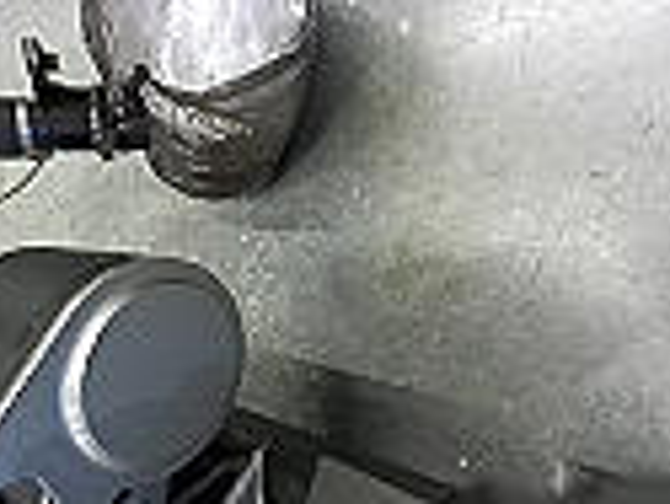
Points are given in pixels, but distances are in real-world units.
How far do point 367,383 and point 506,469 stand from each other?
6.16 inches

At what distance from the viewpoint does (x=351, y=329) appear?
523mm

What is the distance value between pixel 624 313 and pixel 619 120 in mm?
148

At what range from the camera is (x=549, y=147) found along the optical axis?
396 millimetres

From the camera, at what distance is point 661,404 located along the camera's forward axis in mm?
349

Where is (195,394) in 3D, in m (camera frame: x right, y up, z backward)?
(-0.087, -0.089, -0.304)

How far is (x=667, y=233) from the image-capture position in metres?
0.346

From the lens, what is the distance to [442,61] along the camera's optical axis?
0.453 m

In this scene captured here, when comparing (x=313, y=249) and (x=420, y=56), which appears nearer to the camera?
(x=420, y=56)

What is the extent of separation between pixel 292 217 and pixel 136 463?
1.118 ft

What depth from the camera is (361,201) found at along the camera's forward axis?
510mm

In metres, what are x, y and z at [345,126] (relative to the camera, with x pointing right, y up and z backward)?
(0.012, 0.136, -0.521)

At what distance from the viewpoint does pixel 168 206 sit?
727 millimetres

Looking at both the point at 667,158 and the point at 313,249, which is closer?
the point at 667,158

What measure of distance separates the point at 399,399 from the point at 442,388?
5.1 centimetres

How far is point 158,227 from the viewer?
747 mm

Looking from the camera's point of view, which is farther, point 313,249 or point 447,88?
point 313,249

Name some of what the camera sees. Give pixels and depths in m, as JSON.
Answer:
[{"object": "floor", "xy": [544, 201], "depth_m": 0.399}]
